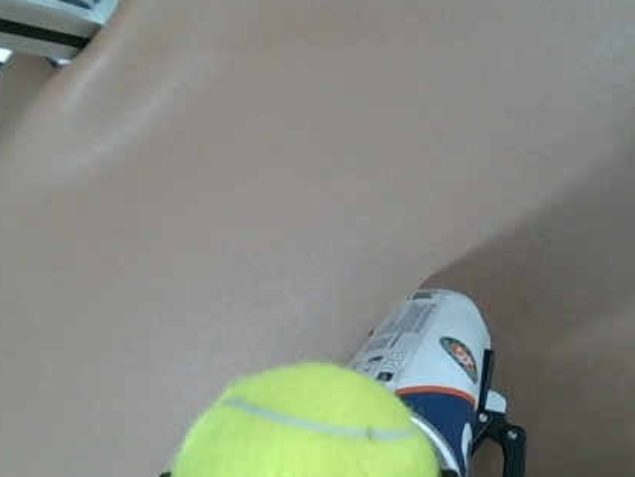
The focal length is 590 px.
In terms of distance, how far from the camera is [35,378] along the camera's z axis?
1.795ft

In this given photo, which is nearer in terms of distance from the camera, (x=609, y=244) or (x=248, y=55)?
(x=609, y=244)

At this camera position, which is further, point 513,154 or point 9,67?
point 9,67

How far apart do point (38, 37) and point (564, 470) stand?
0.477m

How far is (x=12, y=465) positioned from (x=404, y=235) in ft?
1.494

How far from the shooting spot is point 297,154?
43.0cm

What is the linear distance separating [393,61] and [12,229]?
1.174 feet

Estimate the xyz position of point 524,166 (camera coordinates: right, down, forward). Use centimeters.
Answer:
(13.5, -4.6, 38.0)

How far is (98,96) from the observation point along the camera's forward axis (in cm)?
47.6

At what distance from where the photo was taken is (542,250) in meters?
0.383

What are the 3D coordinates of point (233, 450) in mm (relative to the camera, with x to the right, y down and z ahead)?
(-18, 45, 124)

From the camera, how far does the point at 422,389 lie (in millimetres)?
239

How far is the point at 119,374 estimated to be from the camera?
20.27 inches

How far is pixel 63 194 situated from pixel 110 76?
0.107 m

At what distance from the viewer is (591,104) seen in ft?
1.186

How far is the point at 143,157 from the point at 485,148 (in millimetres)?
259

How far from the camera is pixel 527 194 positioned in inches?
15.03

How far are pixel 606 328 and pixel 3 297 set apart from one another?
1.651 feet

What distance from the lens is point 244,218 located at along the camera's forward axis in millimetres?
452

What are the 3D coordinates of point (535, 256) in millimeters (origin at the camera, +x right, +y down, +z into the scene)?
(145, 12, 385)

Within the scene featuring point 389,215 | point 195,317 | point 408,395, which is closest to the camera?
point 408,395

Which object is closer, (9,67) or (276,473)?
(276,473)

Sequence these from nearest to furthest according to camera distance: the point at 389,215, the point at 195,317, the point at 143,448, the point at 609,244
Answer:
the point at 609,244 < the point at 389,215 < the point at 195,317 < the point at 143,448
